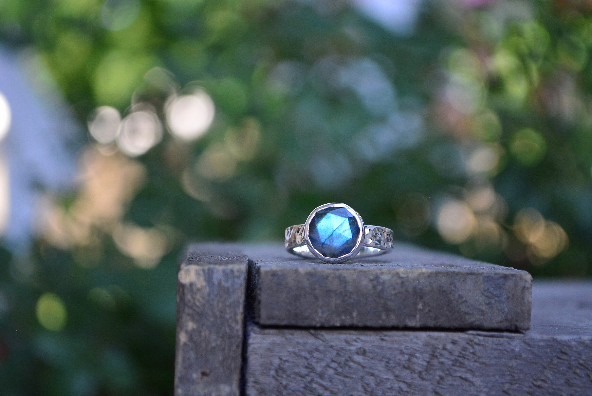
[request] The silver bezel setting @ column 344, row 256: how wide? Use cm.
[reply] 1.2 centimetres.
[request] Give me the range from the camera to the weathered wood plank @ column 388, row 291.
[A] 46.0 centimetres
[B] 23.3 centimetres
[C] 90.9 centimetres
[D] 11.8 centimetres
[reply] D
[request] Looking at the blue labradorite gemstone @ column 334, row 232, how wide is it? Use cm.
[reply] 1.0 centimetres.
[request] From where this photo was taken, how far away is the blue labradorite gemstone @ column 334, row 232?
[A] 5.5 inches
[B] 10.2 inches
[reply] A
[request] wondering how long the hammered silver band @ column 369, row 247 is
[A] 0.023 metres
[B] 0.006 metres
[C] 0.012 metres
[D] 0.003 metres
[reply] A
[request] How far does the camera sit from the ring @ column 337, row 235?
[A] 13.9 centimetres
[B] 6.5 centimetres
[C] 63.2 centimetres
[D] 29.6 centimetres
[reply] A
